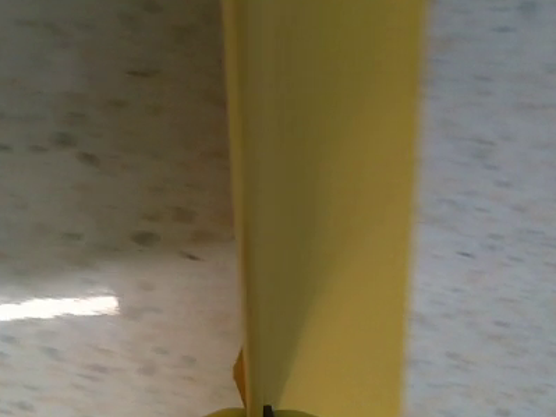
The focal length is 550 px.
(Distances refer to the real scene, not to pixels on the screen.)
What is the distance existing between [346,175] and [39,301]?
7.6cm

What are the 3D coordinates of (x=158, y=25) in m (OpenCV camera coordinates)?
(-0.023, -0.034, 0.103)

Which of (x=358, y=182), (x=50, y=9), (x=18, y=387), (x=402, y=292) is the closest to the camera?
(x=50, y=9)

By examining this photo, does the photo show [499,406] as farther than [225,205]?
Yes

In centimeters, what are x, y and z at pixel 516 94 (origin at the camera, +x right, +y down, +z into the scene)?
(6.4, -3.1, 15.1)

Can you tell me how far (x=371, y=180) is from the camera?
0.140 m

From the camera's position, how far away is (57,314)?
0.373ft

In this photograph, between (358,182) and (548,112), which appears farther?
(548,112)

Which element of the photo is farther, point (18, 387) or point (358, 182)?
point (358, 182)

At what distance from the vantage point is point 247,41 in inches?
4.48

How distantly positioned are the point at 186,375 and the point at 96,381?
0.022 metres

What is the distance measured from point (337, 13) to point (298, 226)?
0.163 feet

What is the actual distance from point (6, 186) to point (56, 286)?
24 millimetres

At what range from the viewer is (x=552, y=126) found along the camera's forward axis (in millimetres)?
162

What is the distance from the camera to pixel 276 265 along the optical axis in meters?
0.137

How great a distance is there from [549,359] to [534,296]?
3.6cm

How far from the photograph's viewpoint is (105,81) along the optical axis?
102 millimetres

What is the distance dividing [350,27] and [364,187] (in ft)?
0.128

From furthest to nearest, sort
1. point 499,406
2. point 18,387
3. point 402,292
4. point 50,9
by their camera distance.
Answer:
point 499,406, point 402,292, point 18,387, point 50,9

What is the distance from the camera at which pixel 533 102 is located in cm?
15.5

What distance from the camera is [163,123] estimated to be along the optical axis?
0.362 ft

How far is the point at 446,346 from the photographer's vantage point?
0.177 m

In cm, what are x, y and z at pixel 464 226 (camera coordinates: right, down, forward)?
(5.4, 0.5, 16.0)
